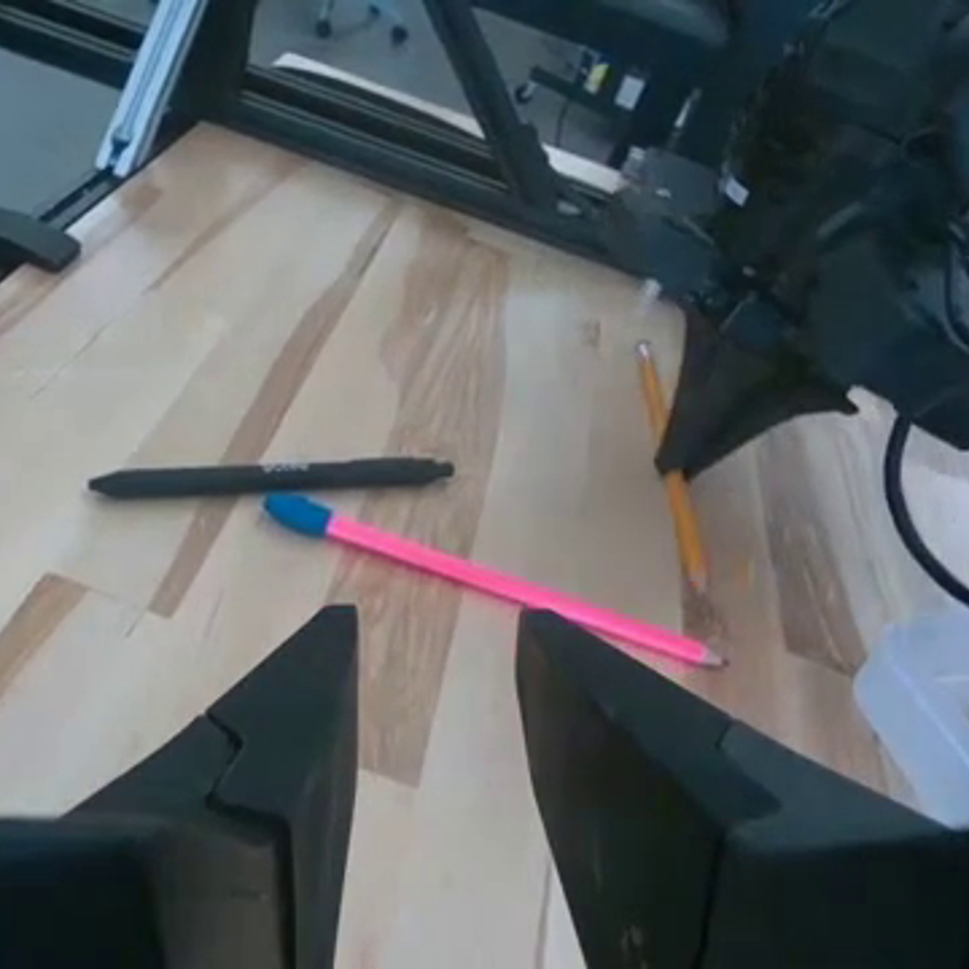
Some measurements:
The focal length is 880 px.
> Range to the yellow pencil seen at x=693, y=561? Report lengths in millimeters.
368 millimeters
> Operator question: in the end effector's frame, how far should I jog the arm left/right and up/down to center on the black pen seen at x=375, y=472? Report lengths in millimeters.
left by 4 millimeters, down by 60 millimeters
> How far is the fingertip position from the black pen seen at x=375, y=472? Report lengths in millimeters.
241 millimeters
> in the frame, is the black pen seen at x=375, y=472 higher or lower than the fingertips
higher
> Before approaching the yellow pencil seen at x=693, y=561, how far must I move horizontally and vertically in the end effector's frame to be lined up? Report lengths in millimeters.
right by 130 millimeters, down by 101 millimeters
